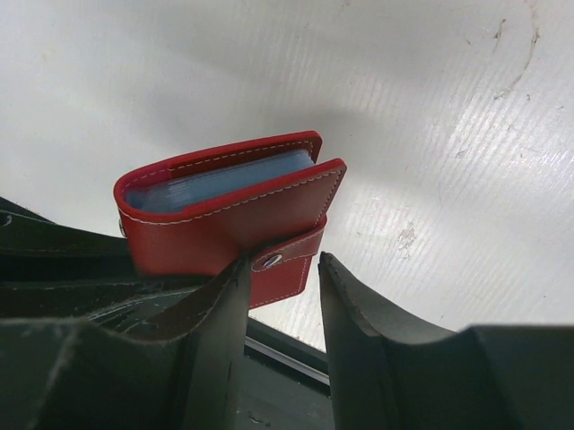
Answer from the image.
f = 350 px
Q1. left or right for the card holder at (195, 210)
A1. left

